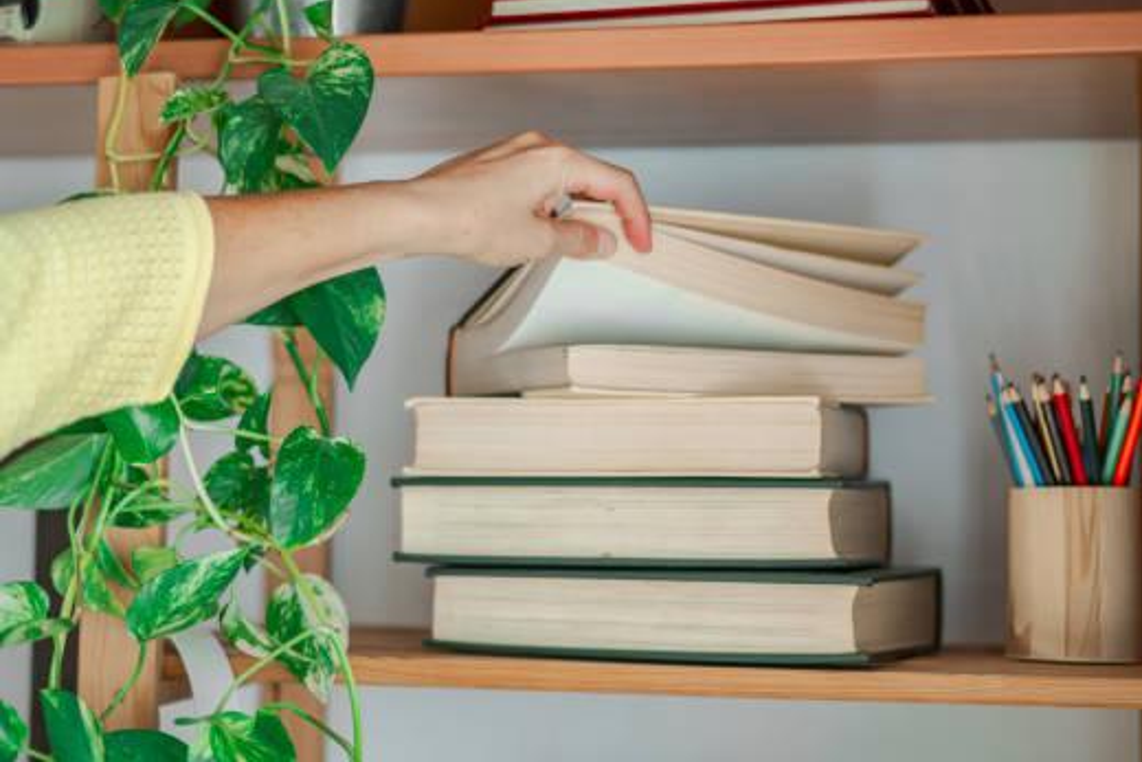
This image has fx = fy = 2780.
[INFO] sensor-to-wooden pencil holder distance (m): 1.45
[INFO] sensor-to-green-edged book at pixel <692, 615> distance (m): 1.43
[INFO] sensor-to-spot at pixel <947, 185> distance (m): 1.71
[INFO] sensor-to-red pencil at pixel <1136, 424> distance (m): 1.46
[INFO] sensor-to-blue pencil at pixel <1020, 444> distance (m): 1.47
